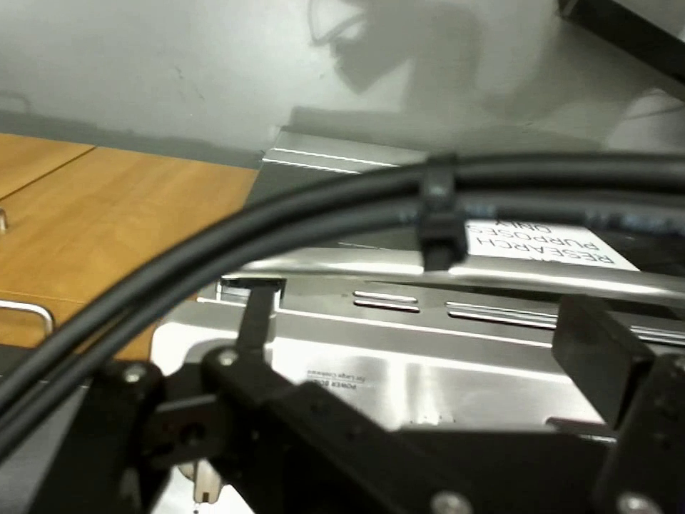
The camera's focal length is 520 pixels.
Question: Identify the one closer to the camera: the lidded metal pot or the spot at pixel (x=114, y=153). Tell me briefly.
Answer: I can't find the lidded metal pot in this picture.

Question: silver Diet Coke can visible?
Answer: no

